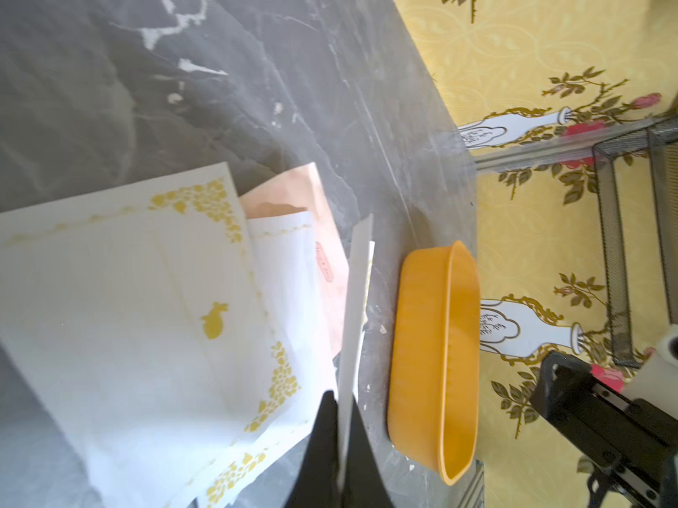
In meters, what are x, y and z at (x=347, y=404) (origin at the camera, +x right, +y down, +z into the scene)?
(0.002, 0.041, 0.083)

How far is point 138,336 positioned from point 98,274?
3.0 cm

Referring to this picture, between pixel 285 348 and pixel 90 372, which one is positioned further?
pixel 285 348

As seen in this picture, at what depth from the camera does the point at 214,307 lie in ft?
0.489

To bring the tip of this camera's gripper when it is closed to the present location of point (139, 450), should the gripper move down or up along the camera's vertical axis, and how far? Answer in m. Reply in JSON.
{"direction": "down", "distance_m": 0.033}

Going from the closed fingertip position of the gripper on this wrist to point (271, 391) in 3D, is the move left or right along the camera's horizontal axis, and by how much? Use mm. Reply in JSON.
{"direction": "left", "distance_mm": 39}

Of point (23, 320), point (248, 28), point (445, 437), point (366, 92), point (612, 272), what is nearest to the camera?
point (23, 320)

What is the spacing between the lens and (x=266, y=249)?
0.567ft

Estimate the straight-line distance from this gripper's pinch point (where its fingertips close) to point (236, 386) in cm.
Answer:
8.6

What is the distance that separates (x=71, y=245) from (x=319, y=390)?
0.163m

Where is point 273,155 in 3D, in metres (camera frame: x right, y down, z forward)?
(-0.046, -0.065, 0.197)

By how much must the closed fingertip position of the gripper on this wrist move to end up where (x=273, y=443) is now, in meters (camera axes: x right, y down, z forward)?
(-0.040, 0.064, 0.085)

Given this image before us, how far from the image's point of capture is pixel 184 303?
5.43 inches

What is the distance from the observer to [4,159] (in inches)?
3.83

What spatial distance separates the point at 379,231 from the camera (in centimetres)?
32.1

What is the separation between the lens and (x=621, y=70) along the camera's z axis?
499mm

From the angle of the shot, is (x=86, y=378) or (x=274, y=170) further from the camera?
(x=274, y=170)

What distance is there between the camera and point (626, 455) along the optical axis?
0.774 feet

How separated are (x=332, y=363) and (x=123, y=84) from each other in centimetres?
21.4

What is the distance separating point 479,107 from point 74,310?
72.2cm

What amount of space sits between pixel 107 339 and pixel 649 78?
83.3 cm

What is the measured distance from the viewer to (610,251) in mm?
612

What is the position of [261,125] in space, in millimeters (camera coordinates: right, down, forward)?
(-52, -82, 189)

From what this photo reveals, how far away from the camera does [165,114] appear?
0.460 feet

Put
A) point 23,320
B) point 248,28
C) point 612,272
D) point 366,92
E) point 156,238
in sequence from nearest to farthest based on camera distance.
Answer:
1. point 23,320
2. point 156,238
3. point 248,28
4. point 366,92
5. point 612,272

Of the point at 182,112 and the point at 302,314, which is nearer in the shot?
the point at 182,112

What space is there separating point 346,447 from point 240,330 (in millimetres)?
107
